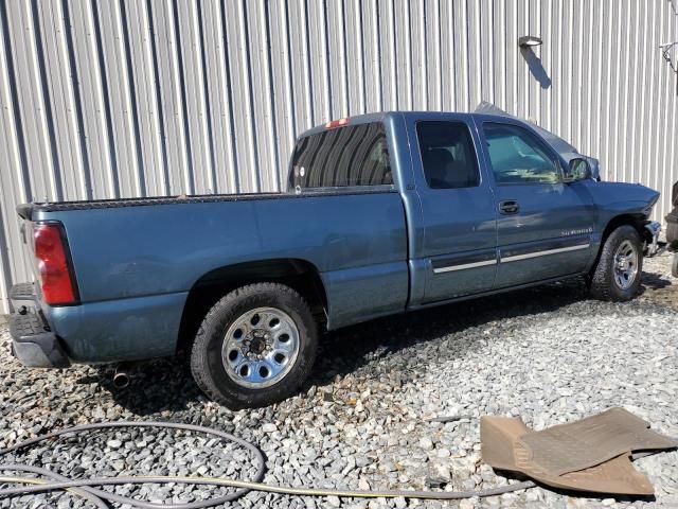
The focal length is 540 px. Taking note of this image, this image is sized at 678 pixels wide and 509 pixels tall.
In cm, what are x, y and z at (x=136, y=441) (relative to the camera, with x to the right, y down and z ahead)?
(-118, 109, 313)

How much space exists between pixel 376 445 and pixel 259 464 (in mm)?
678

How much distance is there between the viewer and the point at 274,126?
22.7 feet

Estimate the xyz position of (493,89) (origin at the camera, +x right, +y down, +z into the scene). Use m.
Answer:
(2.53, -2.70, 8.79)

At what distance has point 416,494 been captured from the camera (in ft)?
8.43

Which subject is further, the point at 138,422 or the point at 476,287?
the point at 476,287

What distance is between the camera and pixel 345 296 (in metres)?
3.71

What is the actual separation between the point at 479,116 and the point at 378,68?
3394 millimetres

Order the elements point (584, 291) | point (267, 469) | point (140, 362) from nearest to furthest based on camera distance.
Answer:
point (267, 469)
point (140, 362)
point (584, 291)

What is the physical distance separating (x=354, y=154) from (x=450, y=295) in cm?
137

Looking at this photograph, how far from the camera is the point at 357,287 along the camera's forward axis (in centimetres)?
374

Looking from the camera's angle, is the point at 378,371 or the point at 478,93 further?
the point at 478,93

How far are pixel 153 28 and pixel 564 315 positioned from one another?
17.8ft

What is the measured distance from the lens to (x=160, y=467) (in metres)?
2.88

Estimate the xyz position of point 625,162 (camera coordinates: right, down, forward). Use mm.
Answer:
(5697, -1822, 10664)

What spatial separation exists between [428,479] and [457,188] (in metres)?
2.29

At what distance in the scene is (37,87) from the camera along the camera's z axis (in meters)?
5.68

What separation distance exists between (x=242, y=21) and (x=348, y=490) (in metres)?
5.77

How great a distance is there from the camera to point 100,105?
5.98 meters

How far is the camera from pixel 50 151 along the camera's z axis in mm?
5797

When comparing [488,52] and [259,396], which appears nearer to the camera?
[259,396]

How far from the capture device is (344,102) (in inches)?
291

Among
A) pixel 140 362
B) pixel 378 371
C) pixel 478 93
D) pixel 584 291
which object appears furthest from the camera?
pixel 478 93
